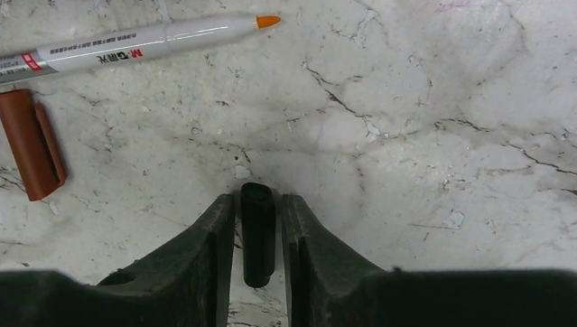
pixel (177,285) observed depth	0.065 metres
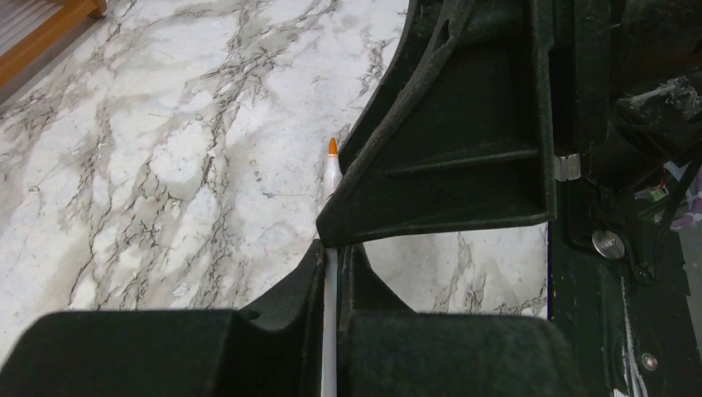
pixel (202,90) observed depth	0.348 metres
